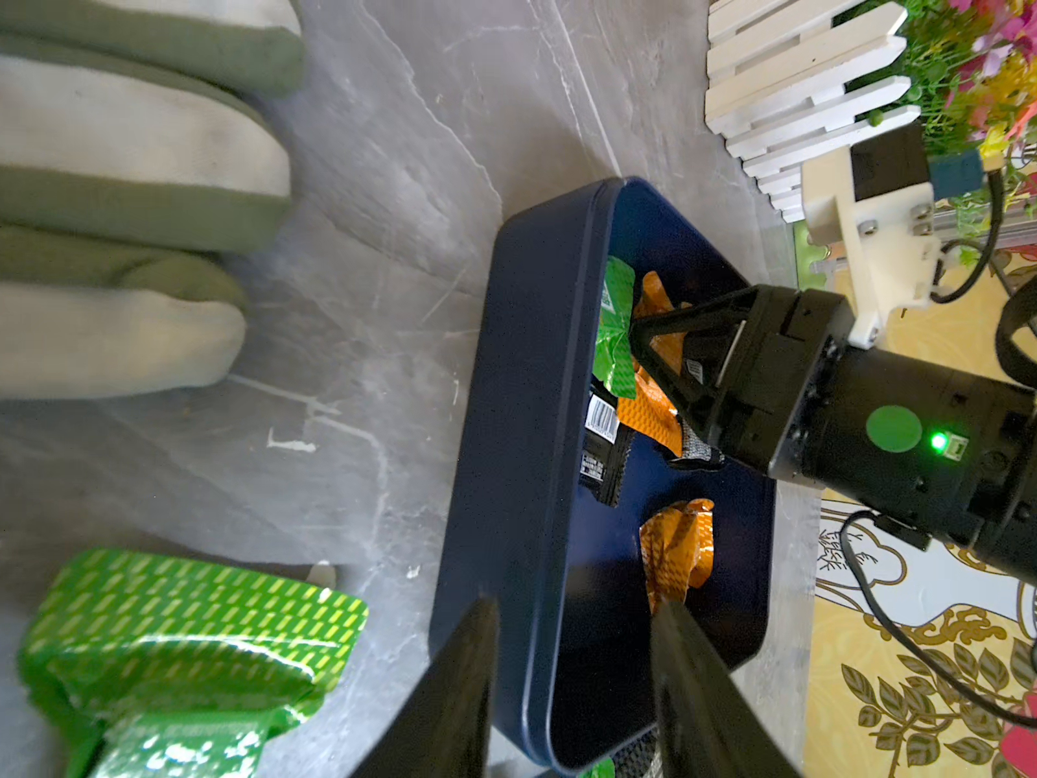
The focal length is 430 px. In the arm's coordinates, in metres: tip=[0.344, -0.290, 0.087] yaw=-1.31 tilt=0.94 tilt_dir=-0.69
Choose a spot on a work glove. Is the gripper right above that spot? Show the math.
Work glove: at (112, 168)
Going straight down, the gripper lands at: (393, 538)
Error right in the picture ≈ -0.069 m
Error up in the picture ≈ 0.094 m
Picture right, in the arm's axes = (cos(yaw), sin(yaw)) = (cos(-1.31), sin(-1.31)) = (0.258, -0.966)
Picture up, in the arm's axes = (-sin(yaw), cos(yaw)) = (0.966, 0.258)
Move = error right × picture right + error up × picture up = -0.069 × (0.258, -0.966) + 0.094 × (0.966, 0.258) = (0.073, 0.091) m
Target = tip + move = (0.344, -0.290) + (0.073, 0.091) = (0.417, -0.199) m
Distance to move = √(0.073² + 0.091²) = 0.117 m
Lined up (within 0.02 m)? 0.117 ≥ 0.02, so no
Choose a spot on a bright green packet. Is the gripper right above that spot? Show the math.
Bright green packet: at (191, 626)
Going straight down, the gripper lands at: (393, 538)
Error right in the picture ≈ -0.054 m
Error up in the picture ≈ -0.007 m
Picture right, in the arm's axes = (cos(yaw), sin(yaw)) = (cos(-1.31), sin(-1.31)) = (0.258, -0.966)
Picture up, in the arm's axes = (-sin(yaw), cos(yaw)) = (0.966, 0.258)
Move = error right × picture right + error up × picture up = -0.054 × (0.258, -0.966) + (-0.007) × (0.966, 0.258) = (-0.021, 0.050) m
Target = tip + move = (0.344, -0.290) + (-0.021, 0.050) = (0.323, -0.240) m
Distance to move = √((-0.021)² + 0.050²) = 0.054 m
Lined up (within 0.02 m)? 0.054 ≥ 0.02, so no
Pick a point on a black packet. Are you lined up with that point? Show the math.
Black packet: at (599, 458)
Going straight down, the gripper lands at: (393, 538)
Error right in the picture ≈ 0.096 m
Error up in the picture ≈ 0.016 m
Picture right, in the arm's axes = (cos(yaw), sin(yaw)) = (cos(-1.31), sin(-1.31)) = (0.258, -0.966)
Picture up, in the arm's axes = (-sin(yaw), cos(yaw)) = (0.966, 0.258)
Move = error right × picture right + error up × picture up = 0.096 × (0.258, -0.966) + 0.016 × (0.966, 0.258) = (0.040, -0.089) m
Target = tip + move = (0.344, -0.290) + (0.040, -0.089) = (0.384, -0.379) m
Distance to move = √(0.040² + (-0.089)²) = 0.098 m
Lined up (within 0.02 m)? 0.098 ≥ 0.02, so no
